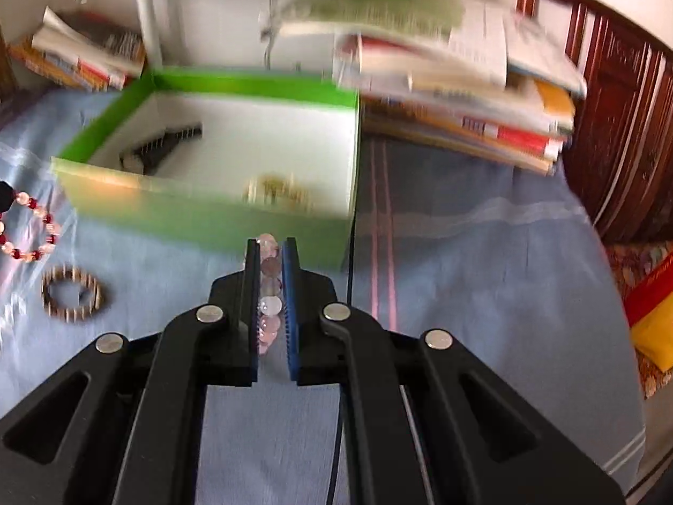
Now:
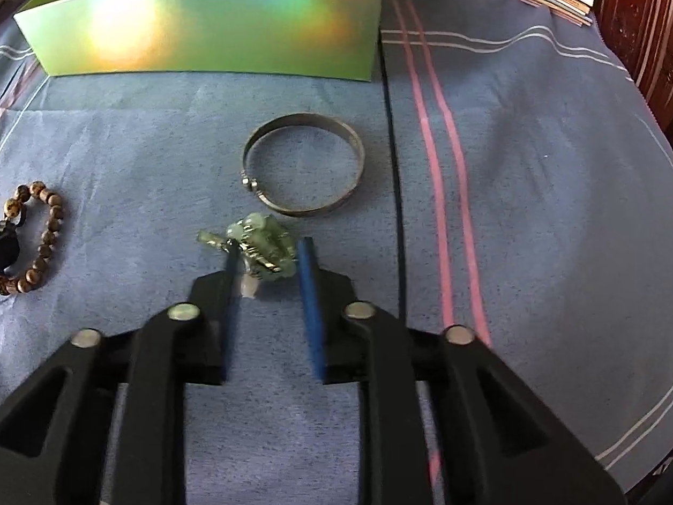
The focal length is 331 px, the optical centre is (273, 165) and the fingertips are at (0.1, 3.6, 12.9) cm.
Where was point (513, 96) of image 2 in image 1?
[452, 284]
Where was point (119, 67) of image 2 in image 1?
[143, 229]
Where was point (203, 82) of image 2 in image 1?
[212, 257]
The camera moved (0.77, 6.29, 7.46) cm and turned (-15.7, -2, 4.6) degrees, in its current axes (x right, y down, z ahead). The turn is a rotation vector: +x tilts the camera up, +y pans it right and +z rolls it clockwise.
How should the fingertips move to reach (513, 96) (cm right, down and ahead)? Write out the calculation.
In image 1: (452, 284)
Lens distortion: too large to triangulate
Estimated depth ~ 16.5 cm
Right of the camera ~ 15.2 cm
Down from the camera ~ -4.3 cm
From the fingertips = (right, down, depth) - fingertips = (15.2, -4.3, 16.5) - (0.1, 3.6, 12.9) = (15.1, -7.9, 3.6) cm
Is that point where the fingertips would close? no
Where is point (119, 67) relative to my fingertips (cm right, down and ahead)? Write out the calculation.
In image 1: (143, 229)
Lens distortion: too large to triangulate
Estimated depth ~ 22.3 cm
Right of the camera ~ -11.6 cm
Down from the camera ~ -7.3 cm
From the fingertips = (right, down, depth) - fingertips = (-11.6, -7.3, 22.3) - (0.1, 3.6, 12.9) = (-11.7, -10.9, 9.4) cm
Is that point where the fingertips would close? no
